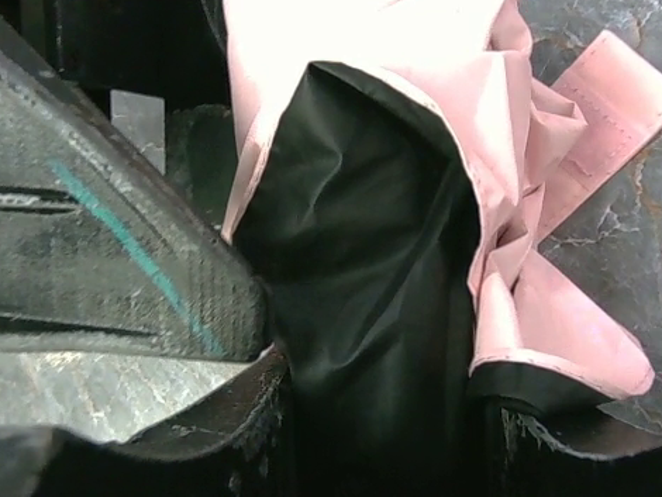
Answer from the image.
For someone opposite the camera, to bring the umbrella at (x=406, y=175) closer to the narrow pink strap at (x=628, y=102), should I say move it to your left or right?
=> Left.
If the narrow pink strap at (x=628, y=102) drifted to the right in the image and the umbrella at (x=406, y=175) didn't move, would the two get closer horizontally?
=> No.
